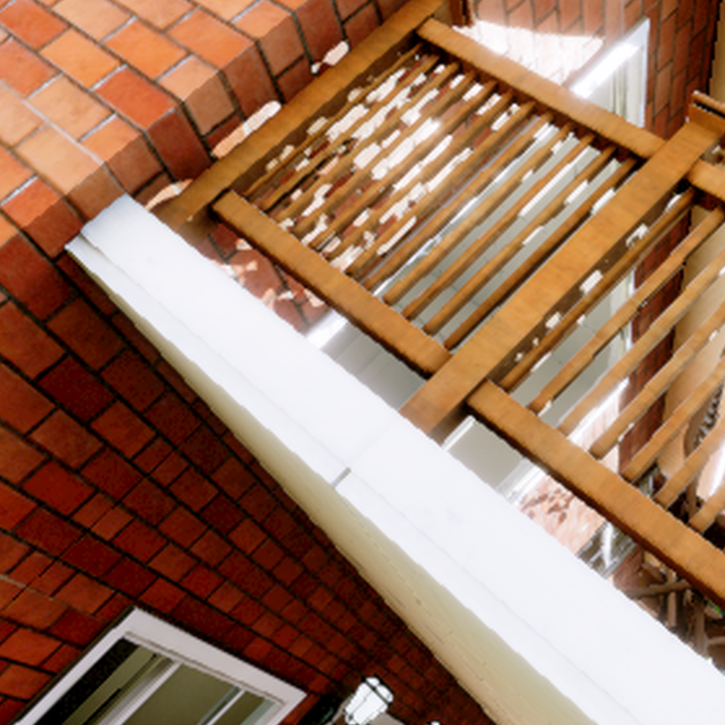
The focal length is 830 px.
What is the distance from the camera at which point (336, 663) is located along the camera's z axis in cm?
496

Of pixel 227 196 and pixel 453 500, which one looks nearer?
pixel 453 500

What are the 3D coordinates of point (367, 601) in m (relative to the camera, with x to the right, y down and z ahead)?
(0.05, 1.41, 4.77)

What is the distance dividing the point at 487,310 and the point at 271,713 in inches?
143

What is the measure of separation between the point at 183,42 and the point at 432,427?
4.17 ft

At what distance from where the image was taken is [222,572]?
3.51 metres

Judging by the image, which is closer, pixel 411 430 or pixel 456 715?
pixel 411 430

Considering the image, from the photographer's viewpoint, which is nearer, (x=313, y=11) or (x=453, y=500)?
(x=453, y=500)

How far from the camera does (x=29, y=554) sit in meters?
2.69

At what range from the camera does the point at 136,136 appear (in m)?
2.18

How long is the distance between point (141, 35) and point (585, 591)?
1.85 meters

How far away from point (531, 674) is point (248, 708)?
434cm

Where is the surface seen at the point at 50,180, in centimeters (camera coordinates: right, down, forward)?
(-73, -42, 217)

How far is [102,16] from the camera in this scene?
2.46 m

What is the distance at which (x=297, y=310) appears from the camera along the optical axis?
293 centimetres

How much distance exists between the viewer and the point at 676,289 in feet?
18.2

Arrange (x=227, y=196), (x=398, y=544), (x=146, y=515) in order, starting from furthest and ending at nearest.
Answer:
(x=146, y=515)
(x=227, y=196)
(x=398, y=544)

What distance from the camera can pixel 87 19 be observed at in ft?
8.10

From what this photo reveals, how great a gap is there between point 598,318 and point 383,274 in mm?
5396

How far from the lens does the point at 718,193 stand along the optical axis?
1855mm

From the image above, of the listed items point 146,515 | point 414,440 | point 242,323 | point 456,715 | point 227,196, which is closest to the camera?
point 414,440

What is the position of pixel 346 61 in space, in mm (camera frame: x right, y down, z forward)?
(-23, -805, 2375)

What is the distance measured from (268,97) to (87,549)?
5.15 feet
